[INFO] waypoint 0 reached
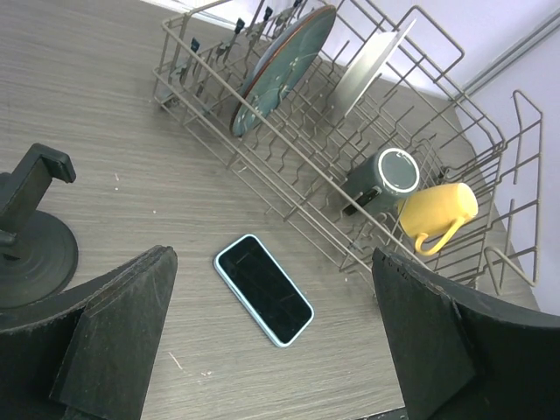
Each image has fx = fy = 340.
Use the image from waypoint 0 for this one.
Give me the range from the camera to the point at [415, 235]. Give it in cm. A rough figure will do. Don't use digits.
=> Fifty-eight centimetres.
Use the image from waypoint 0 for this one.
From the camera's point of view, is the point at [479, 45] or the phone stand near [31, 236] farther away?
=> The point at [479, 45].
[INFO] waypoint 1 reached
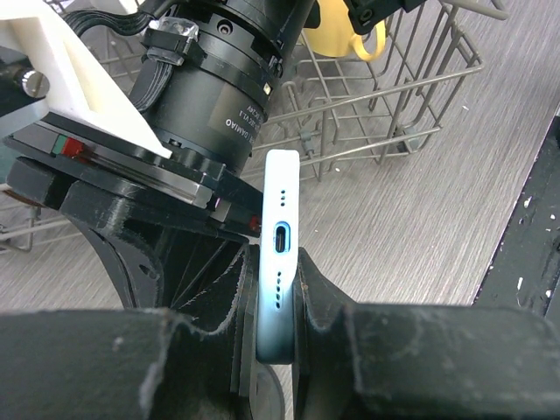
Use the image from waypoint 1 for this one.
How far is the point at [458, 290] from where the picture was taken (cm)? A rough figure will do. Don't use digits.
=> Thirty-five centimetres.
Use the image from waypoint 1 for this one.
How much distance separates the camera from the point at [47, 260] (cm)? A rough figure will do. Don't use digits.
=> Thirty-eight centimetres.
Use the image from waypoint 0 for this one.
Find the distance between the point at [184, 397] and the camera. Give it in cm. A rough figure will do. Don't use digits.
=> Thirty-eight centimetres.
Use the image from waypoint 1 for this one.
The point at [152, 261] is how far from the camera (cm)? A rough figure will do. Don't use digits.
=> Thirteen centimetres.
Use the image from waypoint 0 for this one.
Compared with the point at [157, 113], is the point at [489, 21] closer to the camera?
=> No.
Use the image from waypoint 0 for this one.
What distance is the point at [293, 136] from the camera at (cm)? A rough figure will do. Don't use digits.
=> Sixty centimetres.
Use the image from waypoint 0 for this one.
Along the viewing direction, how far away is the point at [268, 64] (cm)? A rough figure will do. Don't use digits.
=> Thirty-seven centimetres.
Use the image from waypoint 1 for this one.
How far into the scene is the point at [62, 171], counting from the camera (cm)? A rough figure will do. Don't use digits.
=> Eleven centimetres.
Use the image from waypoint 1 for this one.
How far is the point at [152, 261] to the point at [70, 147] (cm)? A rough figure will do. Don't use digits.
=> Five centimetres.
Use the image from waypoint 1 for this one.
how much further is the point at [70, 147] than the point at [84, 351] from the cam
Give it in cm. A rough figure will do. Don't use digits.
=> Eight centimetres.
